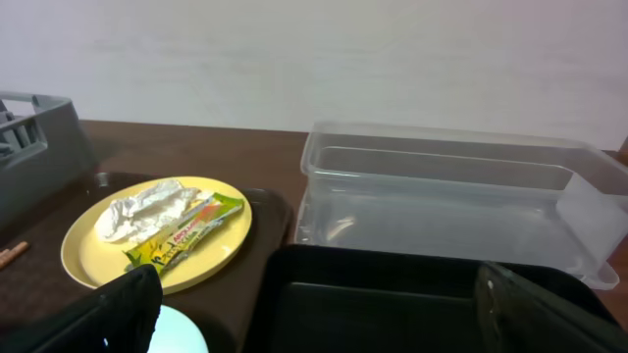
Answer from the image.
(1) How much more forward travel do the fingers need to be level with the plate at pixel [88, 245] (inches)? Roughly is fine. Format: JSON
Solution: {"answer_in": 8}
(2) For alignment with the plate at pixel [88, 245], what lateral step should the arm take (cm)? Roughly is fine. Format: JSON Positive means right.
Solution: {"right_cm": -23}
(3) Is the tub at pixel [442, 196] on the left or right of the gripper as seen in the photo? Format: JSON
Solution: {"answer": "right"}
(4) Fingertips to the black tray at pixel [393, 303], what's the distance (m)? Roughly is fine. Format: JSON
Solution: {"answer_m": 0.22}
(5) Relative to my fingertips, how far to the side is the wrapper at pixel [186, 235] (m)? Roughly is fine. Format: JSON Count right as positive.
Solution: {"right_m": -0.13}
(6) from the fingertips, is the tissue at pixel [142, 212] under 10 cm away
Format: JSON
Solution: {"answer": false}
